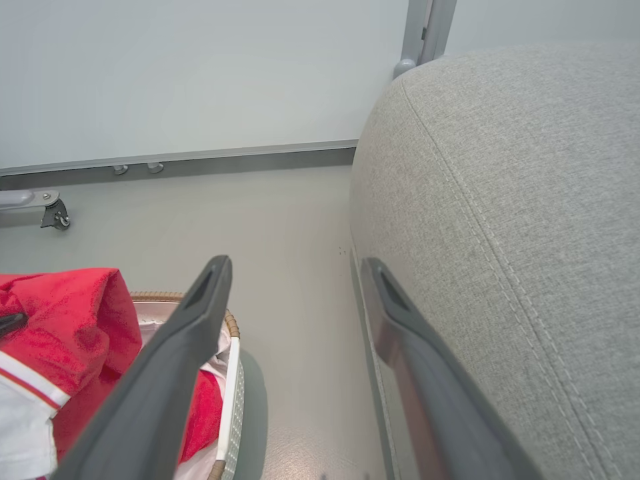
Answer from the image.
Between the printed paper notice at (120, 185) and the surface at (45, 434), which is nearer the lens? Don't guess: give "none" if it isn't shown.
none
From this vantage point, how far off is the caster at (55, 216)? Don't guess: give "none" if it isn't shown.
The caster at (55, 216) sits about 61.2 cm away.
